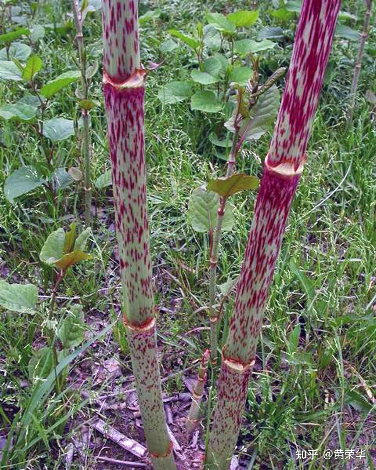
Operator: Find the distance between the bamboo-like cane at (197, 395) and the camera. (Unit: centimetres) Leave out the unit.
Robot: 86.8
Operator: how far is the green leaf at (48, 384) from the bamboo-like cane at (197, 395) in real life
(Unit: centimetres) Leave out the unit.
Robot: 14.7
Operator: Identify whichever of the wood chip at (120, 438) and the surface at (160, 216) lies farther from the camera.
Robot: surface at (160, 216)
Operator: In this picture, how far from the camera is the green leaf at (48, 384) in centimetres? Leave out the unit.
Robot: 84.6
